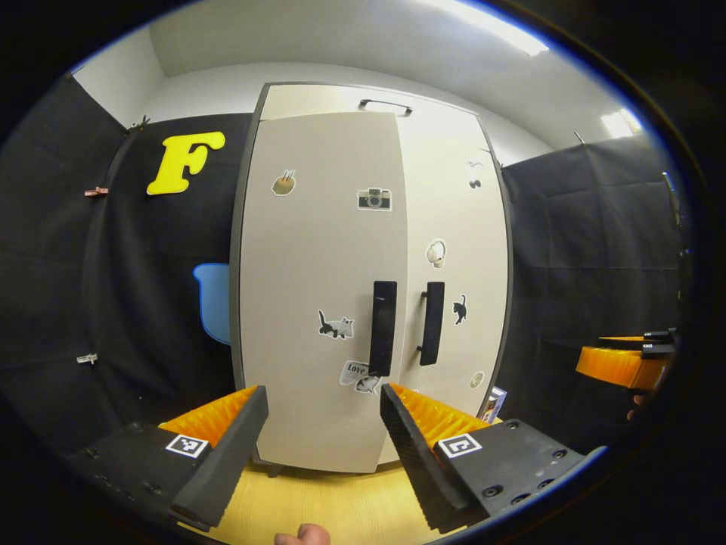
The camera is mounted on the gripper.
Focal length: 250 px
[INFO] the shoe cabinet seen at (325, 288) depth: 0.351 metres.
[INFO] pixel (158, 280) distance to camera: 0.616 metres.
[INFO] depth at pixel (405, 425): 0.091 metres.
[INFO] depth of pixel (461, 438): 0.068 metres.
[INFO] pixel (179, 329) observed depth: 0.644 metres.
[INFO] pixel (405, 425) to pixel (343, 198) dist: 0.340 metres.
